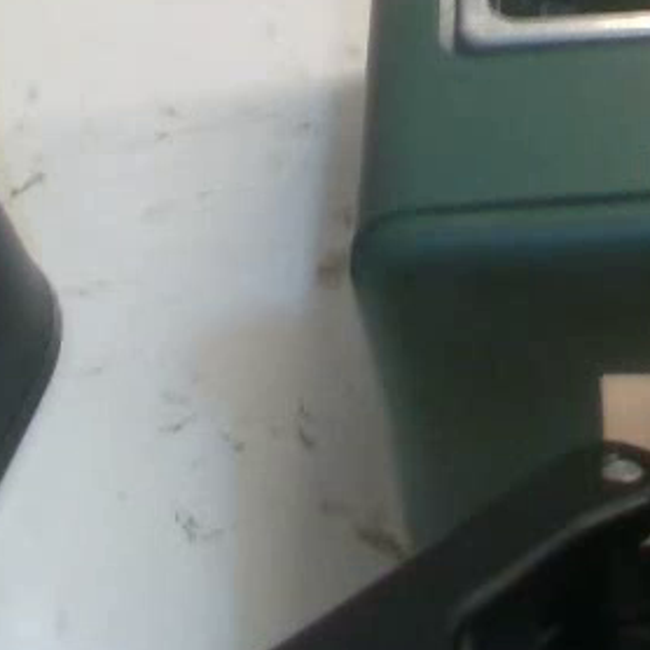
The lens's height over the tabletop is 12.4 in.
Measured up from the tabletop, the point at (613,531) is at 7.7 in.
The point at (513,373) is 5.0 in above the tabletop.
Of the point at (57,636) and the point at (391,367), the point at (57,636) is lower.
